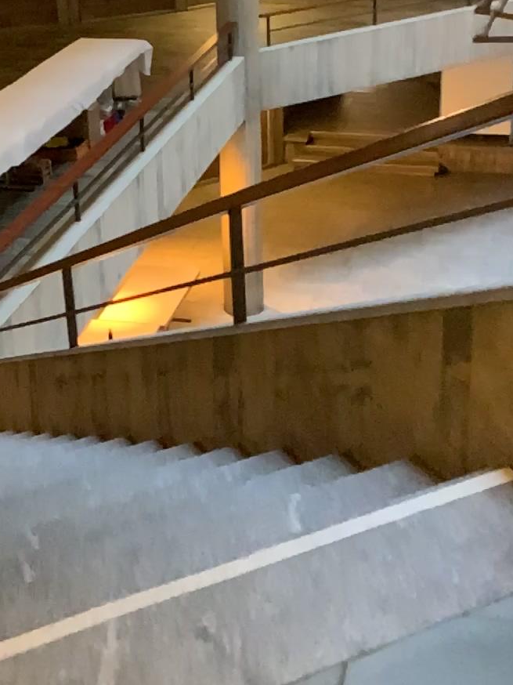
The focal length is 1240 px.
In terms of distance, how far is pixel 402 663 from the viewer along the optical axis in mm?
2233

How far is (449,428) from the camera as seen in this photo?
2966 millimetres

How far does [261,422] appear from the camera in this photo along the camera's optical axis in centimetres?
383

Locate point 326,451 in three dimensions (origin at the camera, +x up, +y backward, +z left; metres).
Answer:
(-0.30, -3.52, -0.20)

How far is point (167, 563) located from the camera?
2.62 meters

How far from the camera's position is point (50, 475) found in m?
4.12

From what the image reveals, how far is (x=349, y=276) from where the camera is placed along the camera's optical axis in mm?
3458

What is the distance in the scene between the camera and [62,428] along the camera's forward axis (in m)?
4.94

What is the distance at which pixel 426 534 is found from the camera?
2557 mm

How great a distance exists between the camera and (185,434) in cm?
430
